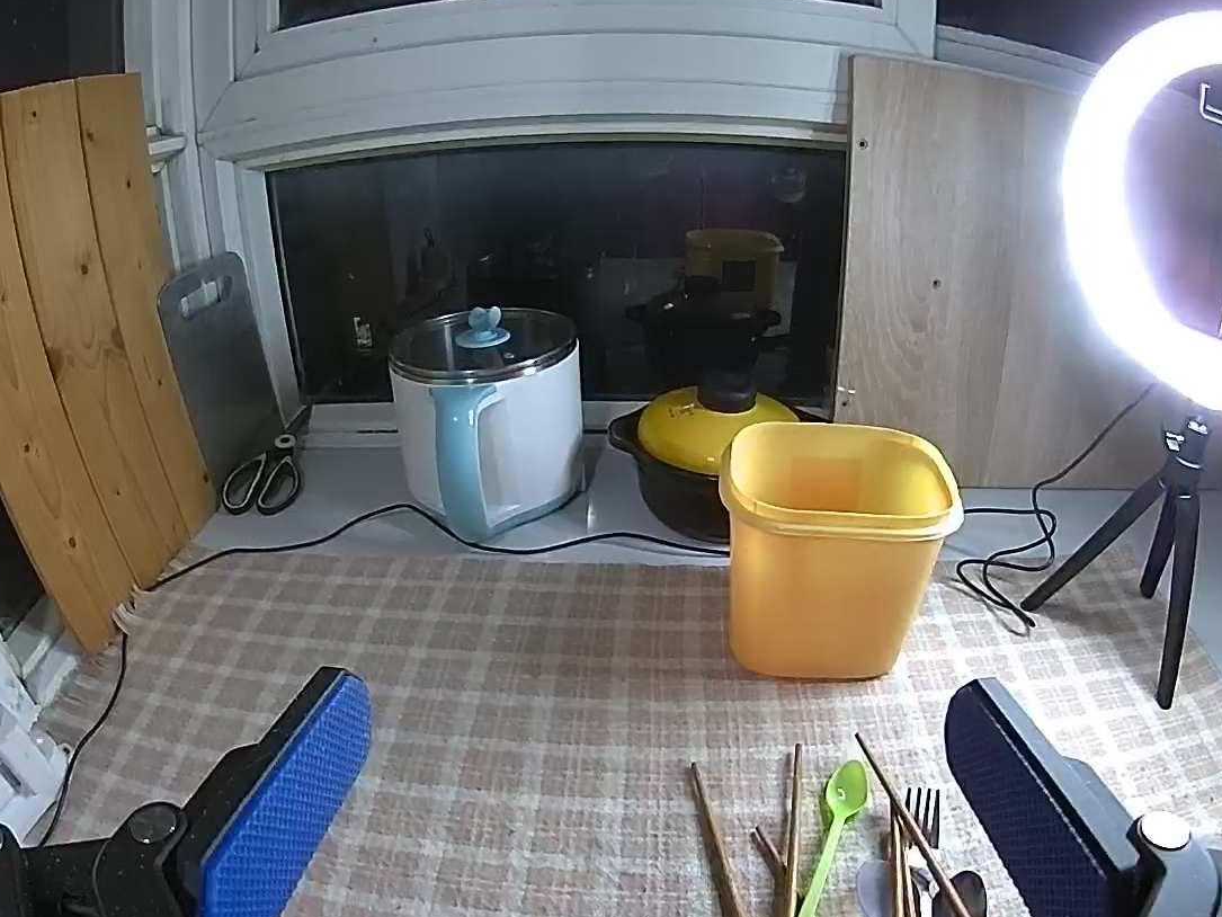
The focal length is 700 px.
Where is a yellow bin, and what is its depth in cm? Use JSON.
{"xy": [795, 596], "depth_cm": 40.4}
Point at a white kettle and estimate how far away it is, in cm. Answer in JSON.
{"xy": [482, 382], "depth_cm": 52.1}
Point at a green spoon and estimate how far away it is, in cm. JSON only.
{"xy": [846, 794], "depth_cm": 36.2}
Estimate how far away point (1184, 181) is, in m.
0.520
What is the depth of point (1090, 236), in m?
0.359
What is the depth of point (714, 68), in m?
0.530
